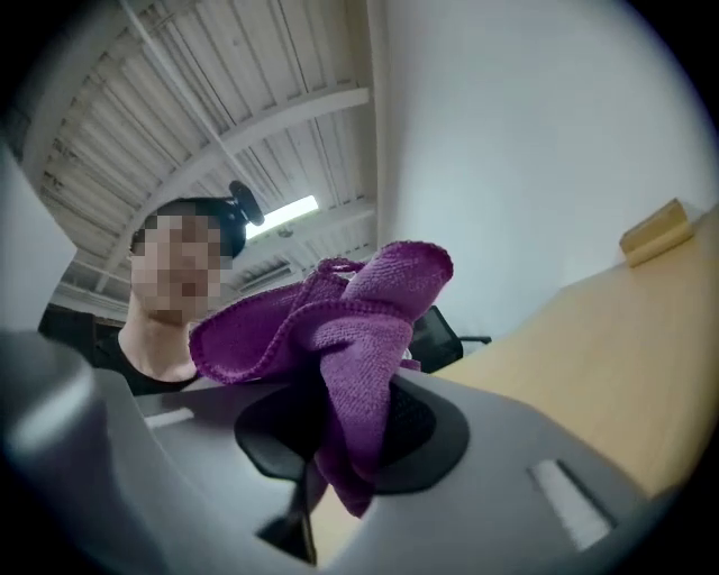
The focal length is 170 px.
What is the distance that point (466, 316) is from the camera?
1408 mm

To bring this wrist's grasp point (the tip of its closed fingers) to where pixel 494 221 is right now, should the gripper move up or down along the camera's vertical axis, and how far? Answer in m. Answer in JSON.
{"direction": "up", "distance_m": 0.392}

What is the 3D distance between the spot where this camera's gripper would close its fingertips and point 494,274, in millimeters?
1212

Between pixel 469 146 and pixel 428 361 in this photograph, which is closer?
pixel 469 146

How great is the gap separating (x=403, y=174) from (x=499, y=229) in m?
1.129

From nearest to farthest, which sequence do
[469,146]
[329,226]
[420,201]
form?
[469,146] < [420,201] < [329,226]

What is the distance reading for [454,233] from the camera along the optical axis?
1193 mm

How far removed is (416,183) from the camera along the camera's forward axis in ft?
4.540

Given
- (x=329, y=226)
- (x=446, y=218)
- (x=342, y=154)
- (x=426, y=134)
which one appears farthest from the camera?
(x=329, y=226)

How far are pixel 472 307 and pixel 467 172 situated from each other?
1038mm

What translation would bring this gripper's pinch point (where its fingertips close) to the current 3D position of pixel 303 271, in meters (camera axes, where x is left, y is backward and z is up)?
(1.302, -3.947, 0.329)

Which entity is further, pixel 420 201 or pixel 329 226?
pixel 329 226

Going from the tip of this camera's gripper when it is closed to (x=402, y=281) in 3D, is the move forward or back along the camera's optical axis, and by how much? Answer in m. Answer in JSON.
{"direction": "back", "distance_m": 0.032}

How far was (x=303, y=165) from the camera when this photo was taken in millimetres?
1752

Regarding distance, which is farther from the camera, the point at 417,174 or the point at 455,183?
the point at 417,174

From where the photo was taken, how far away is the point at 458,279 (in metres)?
1.362

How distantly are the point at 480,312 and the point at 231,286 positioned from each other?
452.2 cm

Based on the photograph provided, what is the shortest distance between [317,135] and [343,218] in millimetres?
1271

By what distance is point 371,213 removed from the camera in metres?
2.661

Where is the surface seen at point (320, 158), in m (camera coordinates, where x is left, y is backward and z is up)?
(0.437, -1.749, 1.476)

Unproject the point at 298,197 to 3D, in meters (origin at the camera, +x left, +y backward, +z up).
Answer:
(0.821, -2.154, 1.187)

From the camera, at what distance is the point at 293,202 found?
62.37 inches

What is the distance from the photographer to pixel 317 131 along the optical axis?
4.682 feet

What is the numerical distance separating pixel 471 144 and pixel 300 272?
374.4 centimetres

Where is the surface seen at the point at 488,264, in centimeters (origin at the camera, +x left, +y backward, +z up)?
(-86.2, -96.0, 11.9)

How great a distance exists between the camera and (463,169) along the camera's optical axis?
80.8 cm

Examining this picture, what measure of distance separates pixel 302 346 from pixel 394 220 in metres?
2.485
